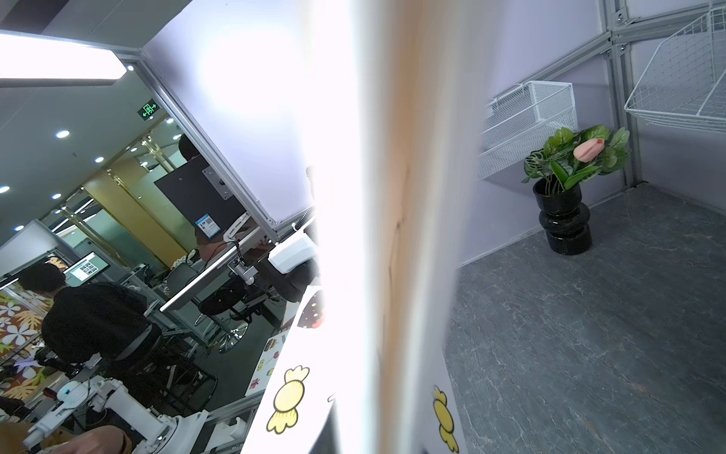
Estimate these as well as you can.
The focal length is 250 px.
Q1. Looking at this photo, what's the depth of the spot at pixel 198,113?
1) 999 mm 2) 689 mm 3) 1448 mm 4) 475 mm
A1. 2

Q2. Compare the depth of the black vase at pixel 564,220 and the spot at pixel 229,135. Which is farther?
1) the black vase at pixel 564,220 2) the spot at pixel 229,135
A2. 2

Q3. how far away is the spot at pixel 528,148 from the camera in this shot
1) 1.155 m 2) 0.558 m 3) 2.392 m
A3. 2

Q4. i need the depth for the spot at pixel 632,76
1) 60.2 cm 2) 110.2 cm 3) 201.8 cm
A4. 1

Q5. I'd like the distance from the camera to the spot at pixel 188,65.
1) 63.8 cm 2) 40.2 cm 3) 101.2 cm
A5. 1

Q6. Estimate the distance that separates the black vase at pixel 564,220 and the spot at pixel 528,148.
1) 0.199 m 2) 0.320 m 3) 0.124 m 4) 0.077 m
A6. 1

